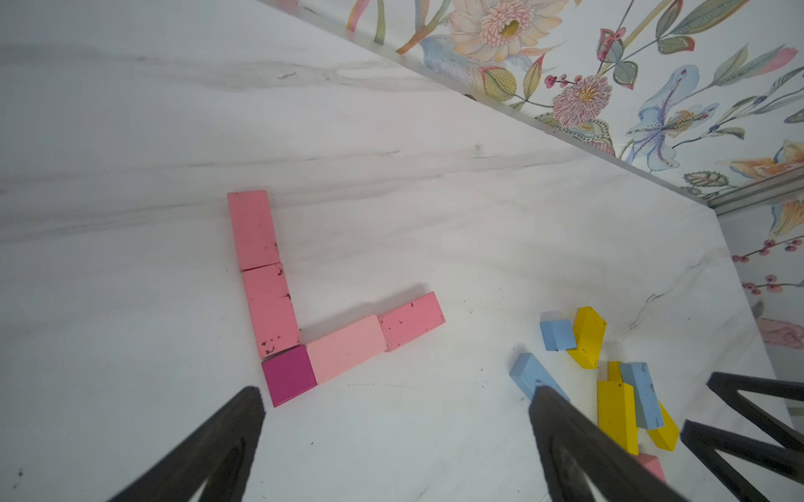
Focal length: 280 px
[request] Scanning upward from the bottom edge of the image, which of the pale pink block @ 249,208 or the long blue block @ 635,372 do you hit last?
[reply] the pale pink block
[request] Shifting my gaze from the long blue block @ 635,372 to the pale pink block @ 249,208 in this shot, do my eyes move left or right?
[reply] left
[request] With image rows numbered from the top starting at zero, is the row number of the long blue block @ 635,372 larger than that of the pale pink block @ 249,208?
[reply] yes
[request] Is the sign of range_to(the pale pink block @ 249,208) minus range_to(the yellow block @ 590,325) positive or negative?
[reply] negative
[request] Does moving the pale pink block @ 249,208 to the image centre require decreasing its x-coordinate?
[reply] no
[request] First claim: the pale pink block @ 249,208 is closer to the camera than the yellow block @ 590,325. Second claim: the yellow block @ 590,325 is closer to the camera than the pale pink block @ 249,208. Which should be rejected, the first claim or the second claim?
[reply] the second claim
